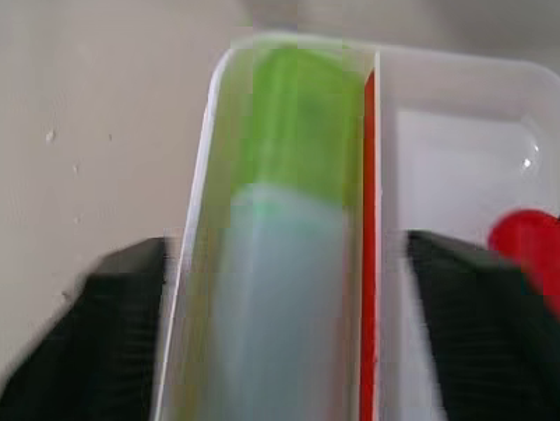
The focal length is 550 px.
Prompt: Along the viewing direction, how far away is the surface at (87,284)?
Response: Around 8.4 cm

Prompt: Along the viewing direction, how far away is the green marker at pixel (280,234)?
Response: Around 12.2 cm

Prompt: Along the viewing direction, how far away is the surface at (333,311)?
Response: Around 12.4 cm

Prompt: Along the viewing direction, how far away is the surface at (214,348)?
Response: Around 11.3 cm

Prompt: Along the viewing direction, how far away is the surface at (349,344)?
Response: Around 12.5 cm

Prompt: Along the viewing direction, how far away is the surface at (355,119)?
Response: Around 14.5 cm

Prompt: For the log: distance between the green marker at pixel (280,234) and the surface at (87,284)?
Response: Around 4.9 cm

